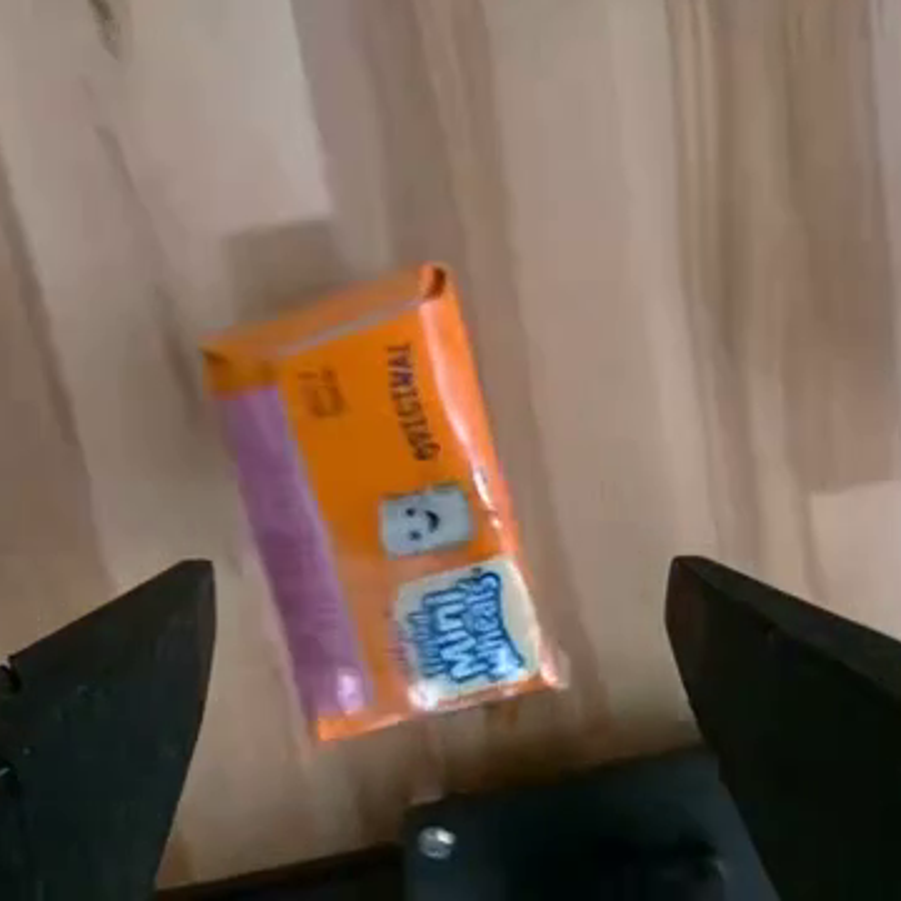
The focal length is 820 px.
Still short of the orange cereal box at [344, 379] after the jaws advance 5 centimeters straight ahead? Yes or no?

no

Must the jaws be moved left so they line up with the orange cereal box? Yes or no?

yes

